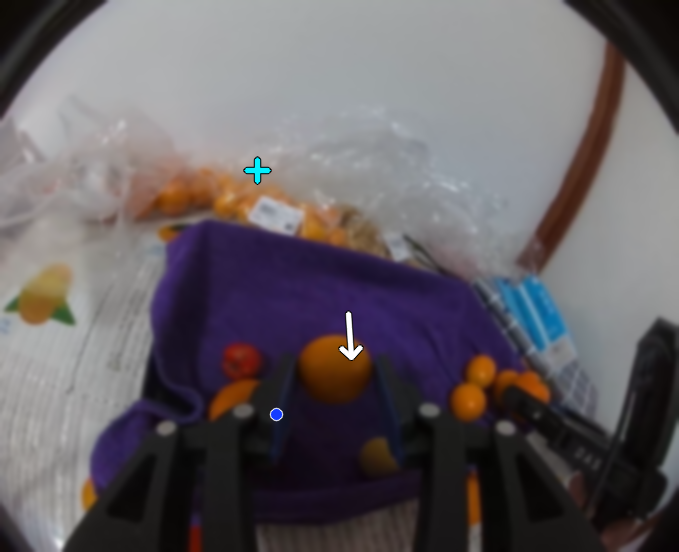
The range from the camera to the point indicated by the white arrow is 111 mm.
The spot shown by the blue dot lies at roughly 76 mm from the camera.
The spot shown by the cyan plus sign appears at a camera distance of 286 mm.
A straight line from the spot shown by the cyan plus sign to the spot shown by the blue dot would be 294 mm long.
